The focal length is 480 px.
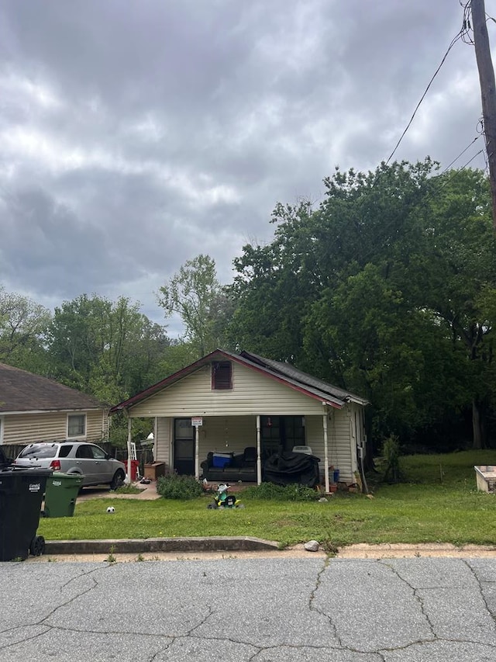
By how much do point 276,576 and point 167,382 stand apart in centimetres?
1014

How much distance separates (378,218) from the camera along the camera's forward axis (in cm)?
1989

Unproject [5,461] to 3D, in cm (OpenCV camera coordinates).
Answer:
(-502, 269, 986)

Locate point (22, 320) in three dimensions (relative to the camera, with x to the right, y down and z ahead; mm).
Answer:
(-20969, -1007, 44281)

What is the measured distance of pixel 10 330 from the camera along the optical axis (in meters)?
43.8

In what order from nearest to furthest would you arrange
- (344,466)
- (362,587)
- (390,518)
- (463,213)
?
1. (362,587)
2. (390,518)
3. (344,466)
4. (463,213)

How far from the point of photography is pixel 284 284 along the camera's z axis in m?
22.2

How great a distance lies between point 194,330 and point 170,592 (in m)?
33.8

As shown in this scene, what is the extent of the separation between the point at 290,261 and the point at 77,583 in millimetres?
18189

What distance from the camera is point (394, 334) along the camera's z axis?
17766 mm

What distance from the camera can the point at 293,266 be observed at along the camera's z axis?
870 inches

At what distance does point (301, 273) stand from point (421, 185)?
6.27m

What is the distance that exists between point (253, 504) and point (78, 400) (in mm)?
15375

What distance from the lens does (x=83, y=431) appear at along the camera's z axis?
925 inches

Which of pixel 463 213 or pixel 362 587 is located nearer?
pixel 362 587

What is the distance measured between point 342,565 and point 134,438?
77.0 feet

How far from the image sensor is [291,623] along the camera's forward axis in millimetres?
4168

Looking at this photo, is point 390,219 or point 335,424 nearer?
point 335,424

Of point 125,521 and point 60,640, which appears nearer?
point 60,640

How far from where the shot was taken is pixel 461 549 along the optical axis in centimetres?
632

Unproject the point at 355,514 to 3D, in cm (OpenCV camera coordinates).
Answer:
(198, 337, 878)

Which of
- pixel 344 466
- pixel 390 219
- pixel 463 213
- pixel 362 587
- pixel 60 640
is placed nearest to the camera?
pixel 60 640

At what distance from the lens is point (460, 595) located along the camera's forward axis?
4.66 m
